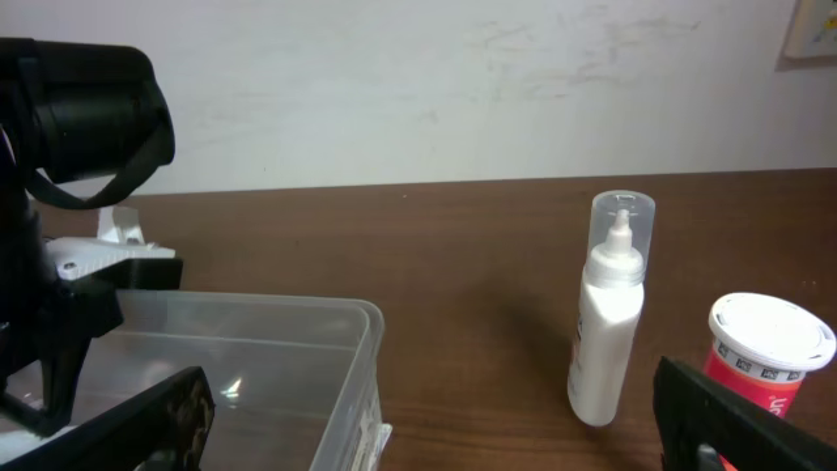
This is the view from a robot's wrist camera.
Prompt: A horizontal scan of the image sees the white cap at (x=765, y=327) before the bottle at (x=611, y=300). At which edge, left or right, does the scan finish?
Response: Left.

Prompt: Would pushing the bottle at (x=611, y=300) toward the white cap at (x=765, y=327) send it rightward in this image?
Response: Yes.

